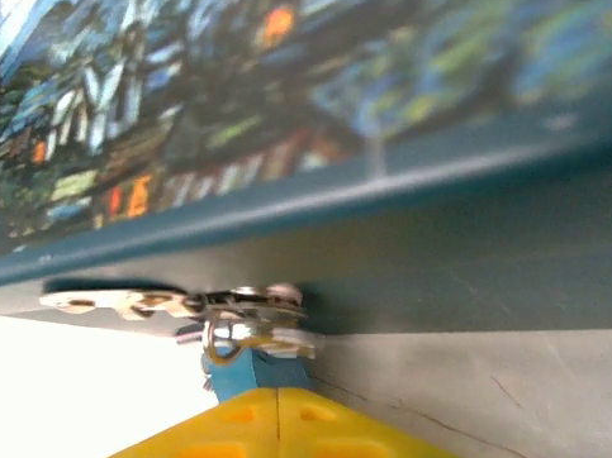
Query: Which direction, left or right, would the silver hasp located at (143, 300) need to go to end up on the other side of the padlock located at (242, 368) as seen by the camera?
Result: Right
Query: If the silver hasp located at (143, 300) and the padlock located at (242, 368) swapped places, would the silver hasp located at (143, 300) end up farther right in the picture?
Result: Yes
